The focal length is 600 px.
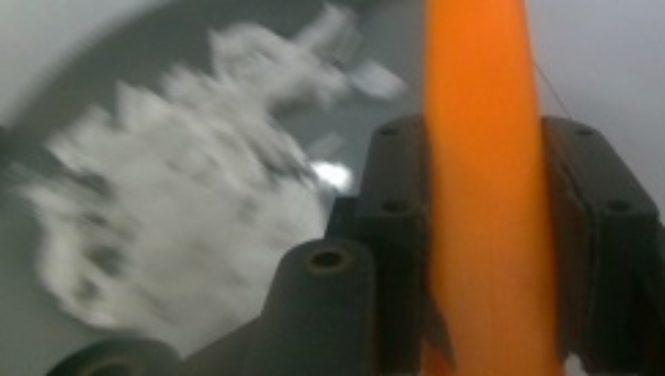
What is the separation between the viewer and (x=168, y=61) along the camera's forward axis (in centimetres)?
22.1

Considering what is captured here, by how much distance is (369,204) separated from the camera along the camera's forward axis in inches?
3.20

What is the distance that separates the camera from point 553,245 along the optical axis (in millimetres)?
89

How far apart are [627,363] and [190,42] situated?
18.8 cm

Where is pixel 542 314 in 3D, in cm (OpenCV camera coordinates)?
(3.0, 1.8, 8.3)

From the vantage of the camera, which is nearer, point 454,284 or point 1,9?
point 454,284

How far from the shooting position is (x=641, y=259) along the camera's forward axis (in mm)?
72

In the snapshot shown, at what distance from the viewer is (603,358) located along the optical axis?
3.01 inches

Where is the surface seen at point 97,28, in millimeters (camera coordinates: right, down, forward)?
(-105, -73, 284)

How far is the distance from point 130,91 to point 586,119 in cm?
15.6

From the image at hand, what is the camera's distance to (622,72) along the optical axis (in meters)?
0.191

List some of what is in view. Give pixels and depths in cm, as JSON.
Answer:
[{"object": "brush", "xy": [482, 215], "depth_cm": 9.1}]

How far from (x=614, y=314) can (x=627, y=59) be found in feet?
0.489

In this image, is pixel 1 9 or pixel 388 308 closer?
pixel 388 308

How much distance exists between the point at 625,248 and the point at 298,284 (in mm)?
41

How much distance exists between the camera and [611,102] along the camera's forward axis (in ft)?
0.612

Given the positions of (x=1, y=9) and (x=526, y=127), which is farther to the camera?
(x=1, y=9)

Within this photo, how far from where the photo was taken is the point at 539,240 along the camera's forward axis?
0.291 feet
